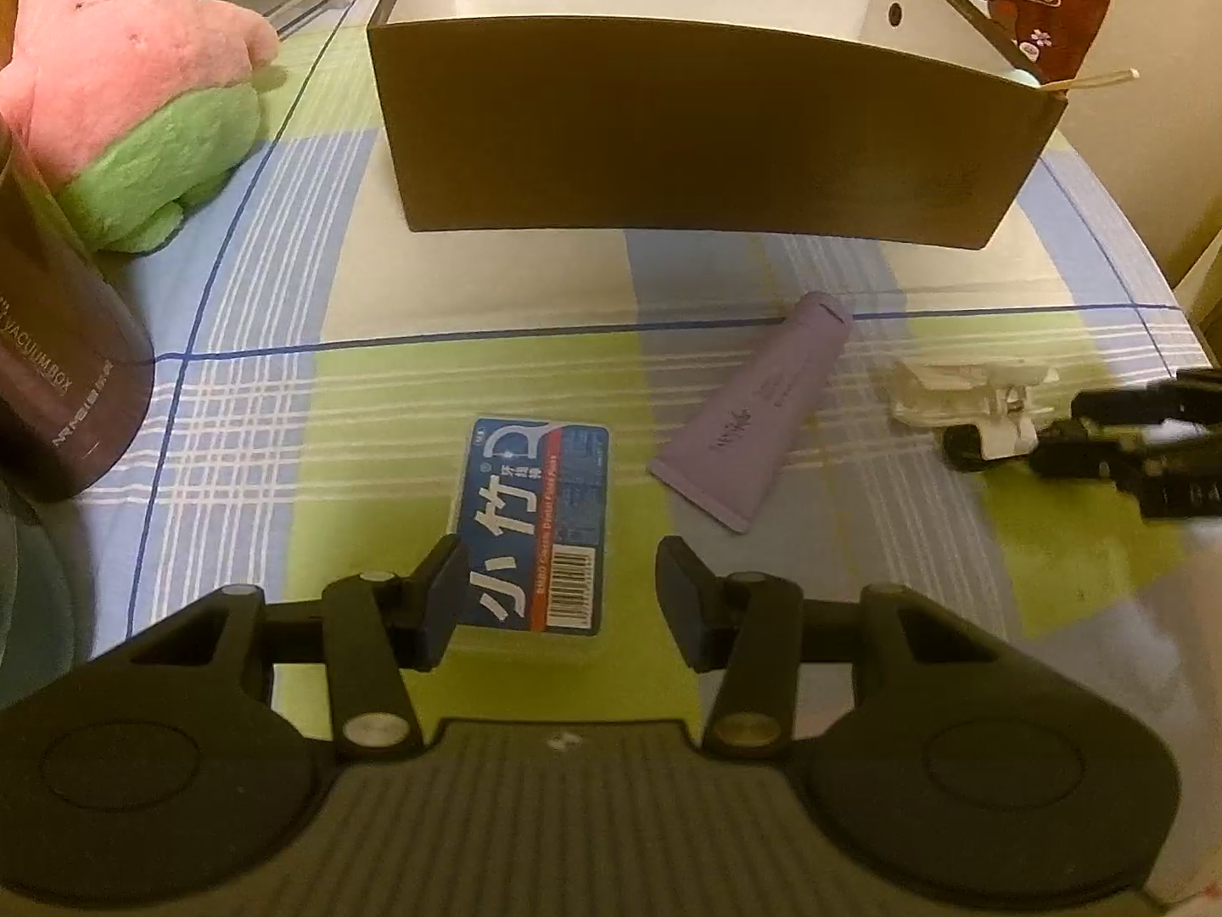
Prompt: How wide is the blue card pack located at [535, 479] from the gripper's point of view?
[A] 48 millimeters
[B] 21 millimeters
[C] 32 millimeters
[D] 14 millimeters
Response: [A] 48 millimeters

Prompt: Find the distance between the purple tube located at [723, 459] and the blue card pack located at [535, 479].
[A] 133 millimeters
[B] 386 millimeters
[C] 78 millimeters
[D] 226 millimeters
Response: [C] 78 millimeters

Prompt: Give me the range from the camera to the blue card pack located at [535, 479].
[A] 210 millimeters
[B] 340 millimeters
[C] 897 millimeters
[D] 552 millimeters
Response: [A] 210 millimeters

